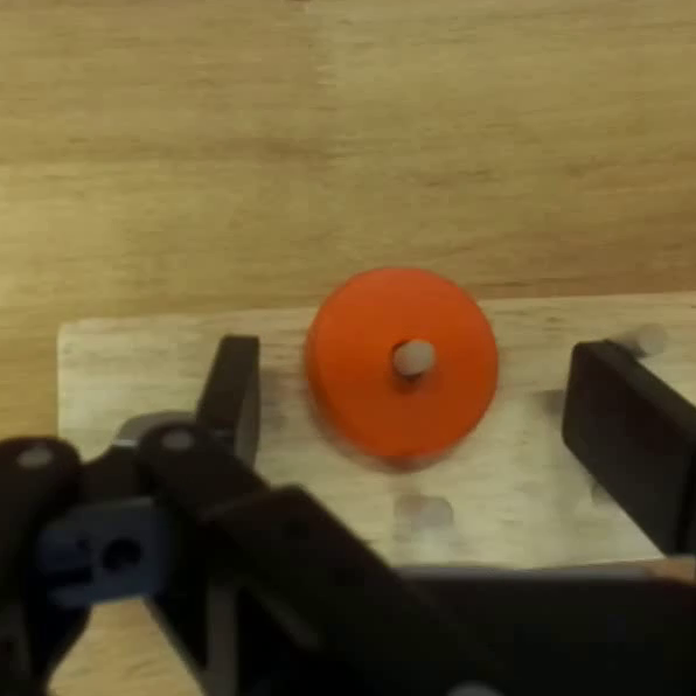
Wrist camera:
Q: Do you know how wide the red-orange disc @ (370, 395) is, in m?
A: 0.043 m.
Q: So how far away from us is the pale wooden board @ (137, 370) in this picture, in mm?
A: 199 mm.
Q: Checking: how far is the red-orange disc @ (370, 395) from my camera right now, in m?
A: 0.186 m.
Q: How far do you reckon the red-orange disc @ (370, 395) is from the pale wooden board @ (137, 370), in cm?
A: 5.4 cm.
